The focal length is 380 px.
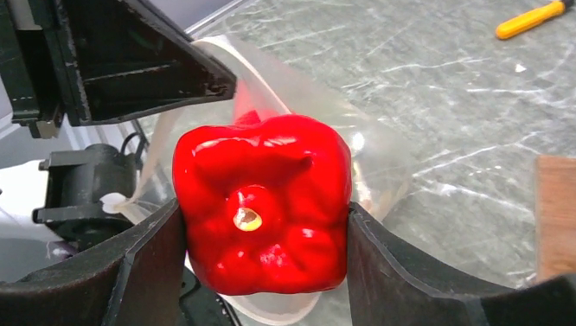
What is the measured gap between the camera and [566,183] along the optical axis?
1.239 feet

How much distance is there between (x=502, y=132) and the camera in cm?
42.3

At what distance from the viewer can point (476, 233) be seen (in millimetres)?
385

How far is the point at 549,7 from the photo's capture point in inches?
18.12

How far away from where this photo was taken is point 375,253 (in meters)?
0.098

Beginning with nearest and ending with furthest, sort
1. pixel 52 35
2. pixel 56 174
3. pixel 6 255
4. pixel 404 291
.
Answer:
pixel 404 291 < pixel 52 35 < pixel 56 174 < pixel 6 255

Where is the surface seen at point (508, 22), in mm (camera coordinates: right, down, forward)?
(272, -175, 465)

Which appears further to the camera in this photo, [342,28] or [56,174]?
[342,28]

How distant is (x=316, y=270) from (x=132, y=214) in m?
0.244

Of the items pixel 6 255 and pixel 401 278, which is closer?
pixel 401 278

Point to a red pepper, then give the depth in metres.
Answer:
(263, 202), 0.131 metres

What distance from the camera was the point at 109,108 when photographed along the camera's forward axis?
0.189m

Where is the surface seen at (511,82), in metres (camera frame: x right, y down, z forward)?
(0.265, -0.096, 0.447)

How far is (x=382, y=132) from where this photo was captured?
437mm

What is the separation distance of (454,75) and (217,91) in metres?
0.357

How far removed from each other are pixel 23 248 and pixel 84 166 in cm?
22.7

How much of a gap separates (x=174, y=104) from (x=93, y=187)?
0.163 metres

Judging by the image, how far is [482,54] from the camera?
0.469 meters
